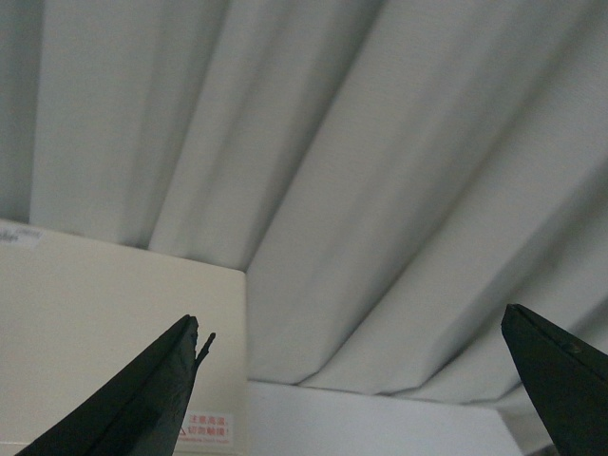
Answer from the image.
Q: How far into the scene is the point at 106,291, counting from the camera? Tell me briefly.
A: 31.1 cm or so.
Q: What's the range from the camera to the point at 207,420? Tell me briefly.
A: Somewhere near 25.4 cm.
Q: From where this photo was taken, how far away is the point at 198,86? Tell me briefly.
A: About 28.7 cm from the camera.
Q: Tell me if the point at 136,280 is nearer to the camera than 20 cm. Return a boolean.
A: False
Q: Estimate the true distance between the point at 40,142 and the point at 136,280. Tell me briefly.
A: That's roughly 13.2 cm.
Q: Range to the point at 40,142? Tell me briefly.
A: Roughly 28.6 cm from the viewpoint.
